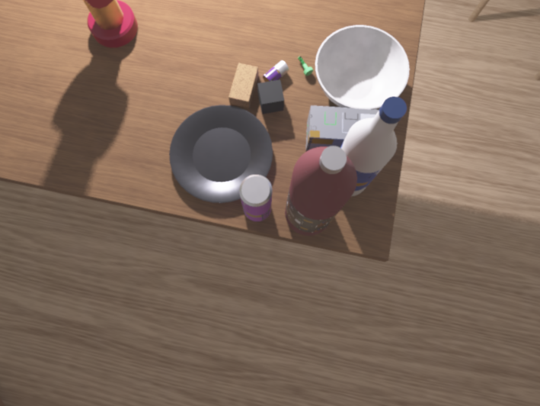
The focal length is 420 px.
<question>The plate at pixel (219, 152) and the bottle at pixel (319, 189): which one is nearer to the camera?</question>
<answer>bottle</answer>
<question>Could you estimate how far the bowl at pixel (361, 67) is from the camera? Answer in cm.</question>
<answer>86.1</answer>
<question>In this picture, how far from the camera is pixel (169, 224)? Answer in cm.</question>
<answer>163.2</answer>
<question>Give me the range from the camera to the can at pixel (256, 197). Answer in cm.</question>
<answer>66.3</answer>
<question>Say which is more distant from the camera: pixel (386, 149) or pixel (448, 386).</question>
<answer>pixel (448, 386)</answer>
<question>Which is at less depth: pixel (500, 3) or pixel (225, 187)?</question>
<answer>pixel (225, 187)</answer>
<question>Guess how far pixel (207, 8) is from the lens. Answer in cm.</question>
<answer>89.6</answer>
